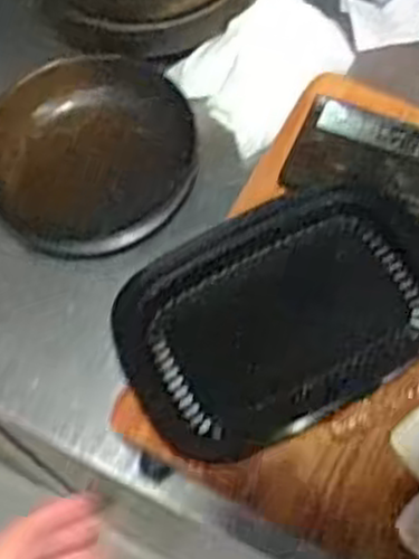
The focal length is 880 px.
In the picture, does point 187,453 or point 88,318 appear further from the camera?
point 88,318

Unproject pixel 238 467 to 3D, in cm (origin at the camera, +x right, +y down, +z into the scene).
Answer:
(2.2, 13.9, 66.4)

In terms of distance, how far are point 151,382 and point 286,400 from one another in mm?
104

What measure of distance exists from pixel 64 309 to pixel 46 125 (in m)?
0.176

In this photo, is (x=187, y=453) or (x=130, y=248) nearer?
(x=187, y=453)

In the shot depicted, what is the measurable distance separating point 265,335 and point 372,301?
89mm

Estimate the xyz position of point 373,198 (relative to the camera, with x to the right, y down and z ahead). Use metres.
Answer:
(0.137, -0.068, 0.726)

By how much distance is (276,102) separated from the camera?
84.3 centimetres

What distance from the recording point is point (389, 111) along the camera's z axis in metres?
0.754

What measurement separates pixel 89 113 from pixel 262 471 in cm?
37.0

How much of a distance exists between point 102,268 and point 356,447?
0.272 m

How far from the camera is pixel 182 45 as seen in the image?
83.3 cm

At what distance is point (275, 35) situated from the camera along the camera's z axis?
0.843m

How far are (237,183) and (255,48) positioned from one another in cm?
13.6

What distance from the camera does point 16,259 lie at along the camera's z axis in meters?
0.796

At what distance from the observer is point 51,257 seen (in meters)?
0.786

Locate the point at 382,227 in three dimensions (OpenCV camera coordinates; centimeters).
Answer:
(14.1, -4.3, 71.2)

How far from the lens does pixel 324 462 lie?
65.9 cm

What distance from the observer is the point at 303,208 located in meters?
0.715

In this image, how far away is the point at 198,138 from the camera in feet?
2.718

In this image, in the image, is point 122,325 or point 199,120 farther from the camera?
point 199,120
